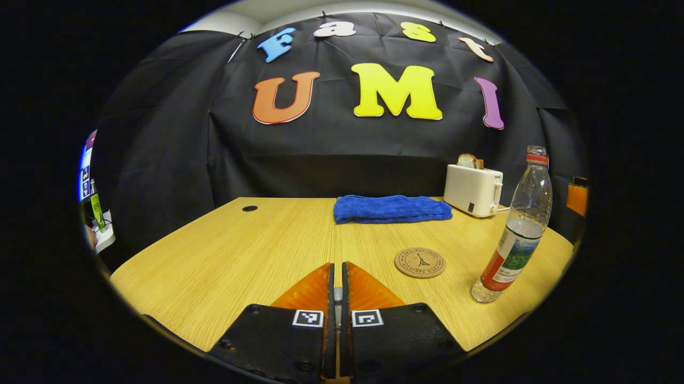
As seen in the photo, which lies farther from the camera: the blue towel at (393, 208) or the coaster at (420, 263)?
blue towel
which of the surface at (421, 248) and the toaster at (473, 189) does the camera see from farther away
toaster at (473, 189)
Camera-to-surface at (295, 261) range (cm)? Leave out the unit.
26
